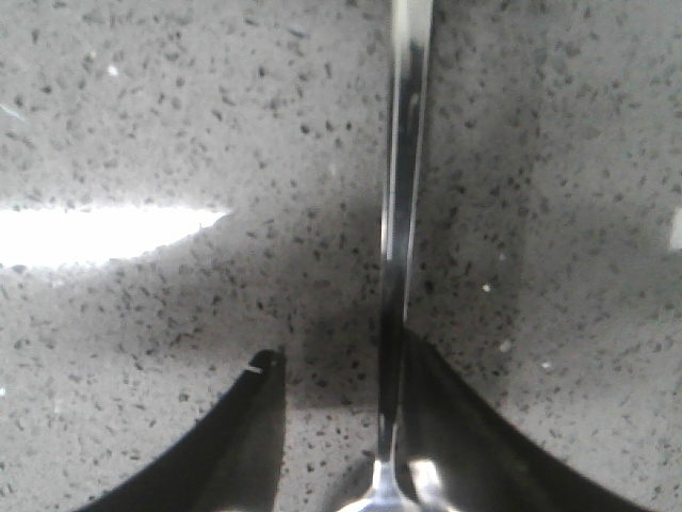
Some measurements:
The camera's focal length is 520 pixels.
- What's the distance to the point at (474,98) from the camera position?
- 4.7 in
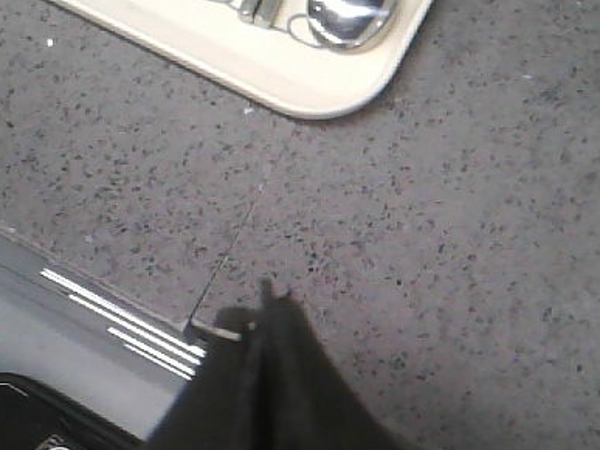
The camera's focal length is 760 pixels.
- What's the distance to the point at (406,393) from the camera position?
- 10.7 in
